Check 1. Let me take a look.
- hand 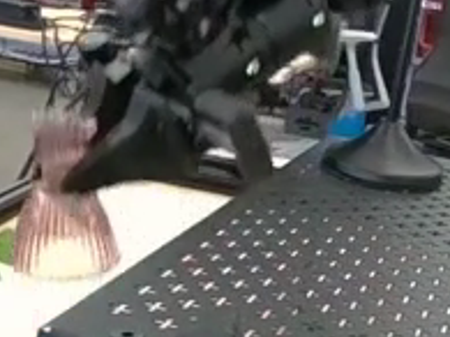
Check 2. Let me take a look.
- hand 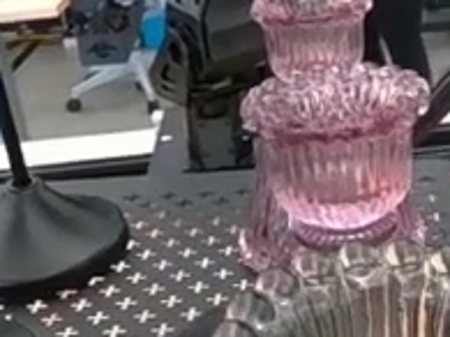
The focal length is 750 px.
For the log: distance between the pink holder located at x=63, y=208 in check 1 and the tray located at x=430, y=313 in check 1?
about 275 millimetres

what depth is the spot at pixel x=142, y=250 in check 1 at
about 627 millimetres

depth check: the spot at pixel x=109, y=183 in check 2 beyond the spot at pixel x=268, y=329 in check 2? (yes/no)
yes

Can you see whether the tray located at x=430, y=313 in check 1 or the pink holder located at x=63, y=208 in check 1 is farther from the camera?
the pink holder

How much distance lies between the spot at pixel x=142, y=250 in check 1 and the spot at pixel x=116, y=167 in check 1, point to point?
about 185 millimetres

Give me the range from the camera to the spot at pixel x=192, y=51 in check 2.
about 570 millimetres

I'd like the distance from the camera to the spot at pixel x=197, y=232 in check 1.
about 299 millimetres

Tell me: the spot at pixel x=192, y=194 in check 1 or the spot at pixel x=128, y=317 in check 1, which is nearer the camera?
the spot at pixel x=128, y=317 in check 1

